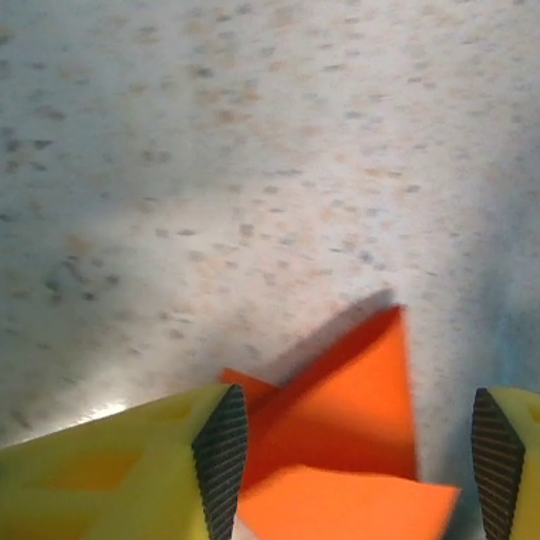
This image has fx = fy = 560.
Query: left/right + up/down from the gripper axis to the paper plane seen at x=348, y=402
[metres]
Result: Shift 0.003 m left and 0.040 m down.
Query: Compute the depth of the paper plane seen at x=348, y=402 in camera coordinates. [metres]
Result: That's 0.147 m.
